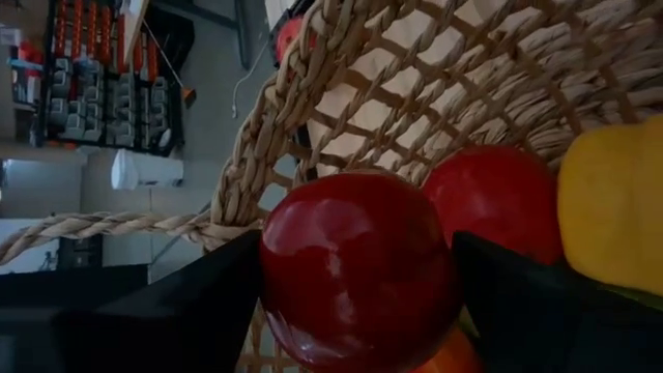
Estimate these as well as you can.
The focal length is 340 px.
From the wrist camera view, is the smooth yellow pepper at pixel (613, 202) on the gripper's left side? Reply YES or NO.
NO
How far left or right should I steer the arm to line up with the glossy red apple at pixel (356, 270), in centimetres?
0.4 centimeters to the left
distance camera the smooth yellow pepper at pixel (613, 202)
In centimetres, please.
14.1 centimeters
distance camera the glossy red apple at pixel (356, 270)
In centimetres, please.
8.3 centimeters
